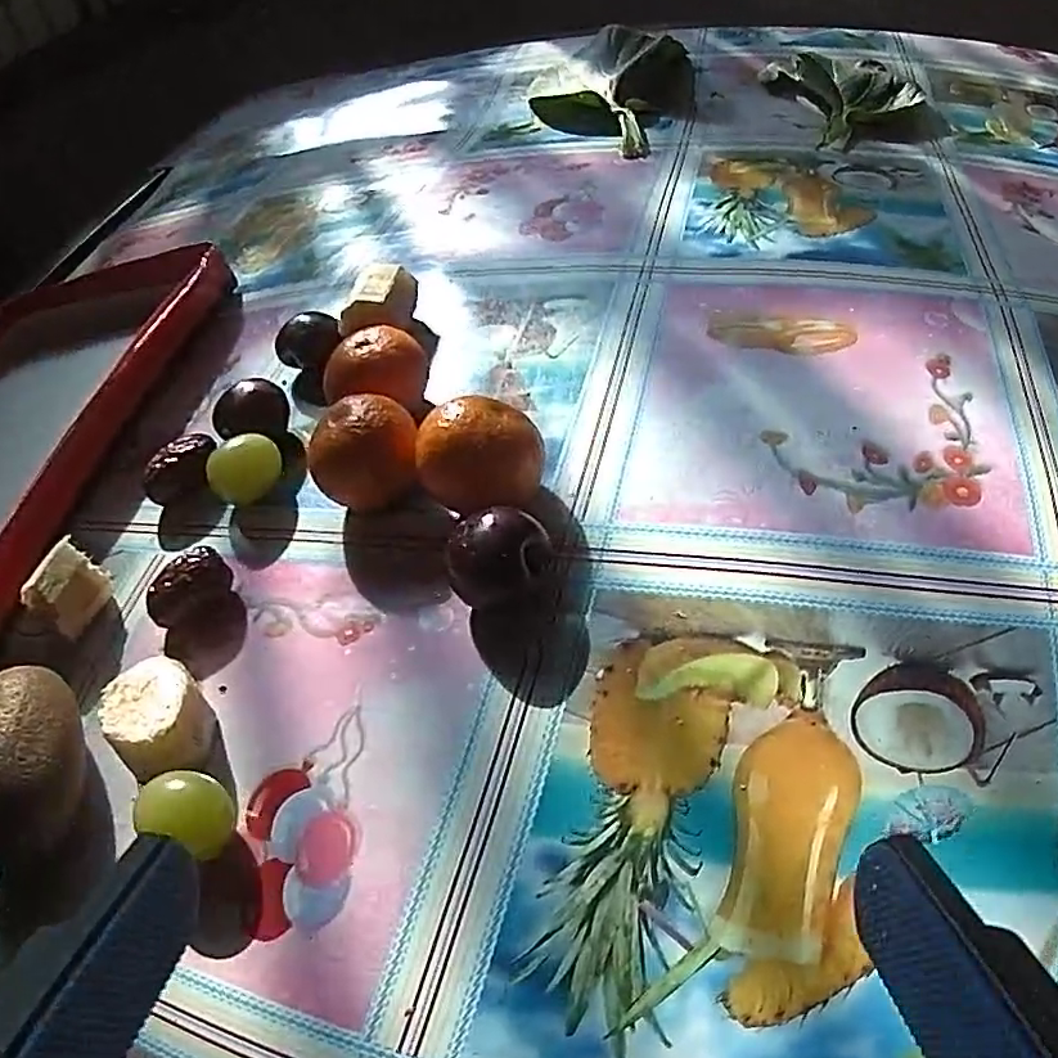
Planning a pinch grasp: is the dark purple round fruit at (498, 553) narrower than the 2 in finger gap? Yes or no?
yes
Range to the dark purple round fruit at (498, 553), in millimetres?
199 mm
